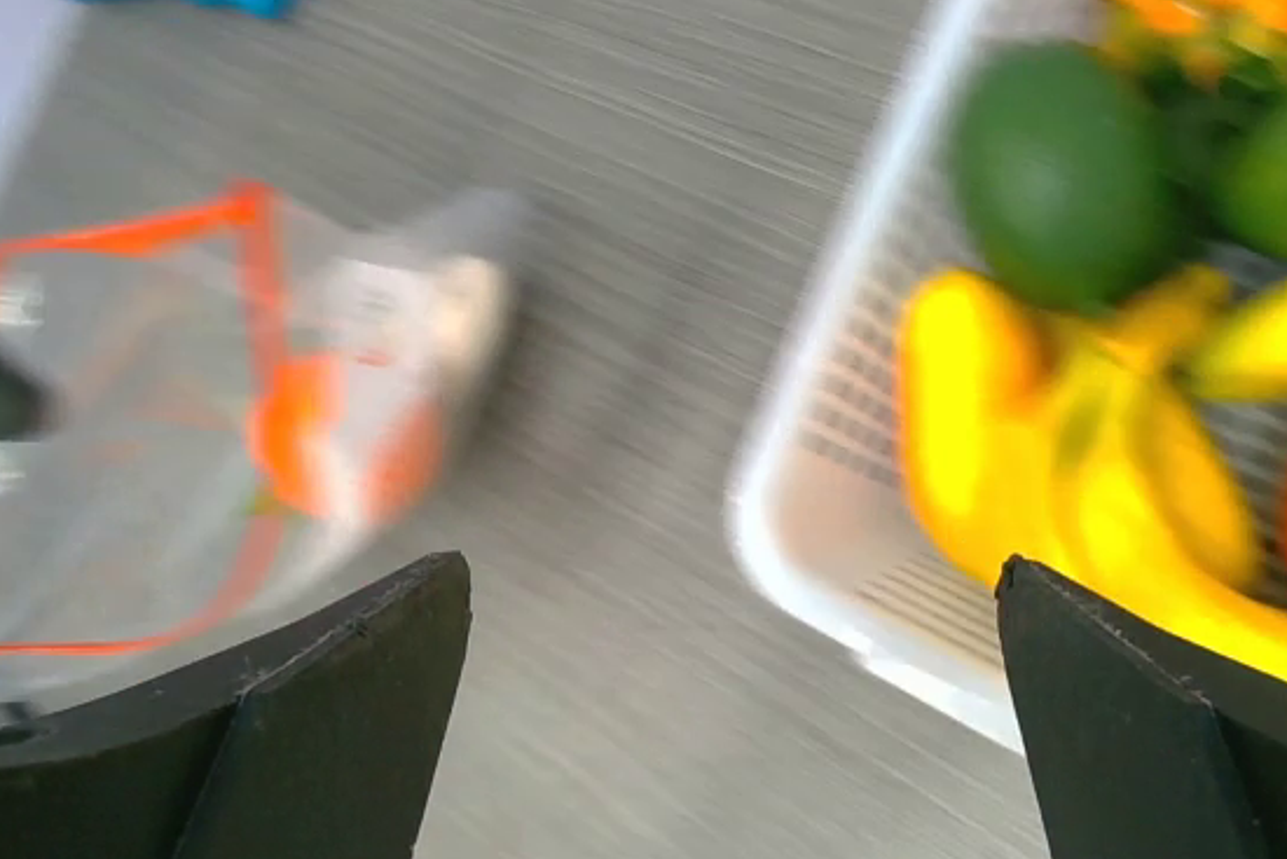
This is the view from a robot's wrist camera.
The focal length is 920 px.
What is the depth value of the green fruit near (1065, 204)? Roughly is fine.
26 cm.
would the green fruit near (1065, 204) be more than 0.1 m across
No.
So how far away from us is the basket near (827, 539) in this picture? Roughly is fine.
32 cm.
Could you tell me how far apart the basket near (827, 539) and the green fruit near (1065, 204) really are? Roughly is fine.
13 cm.
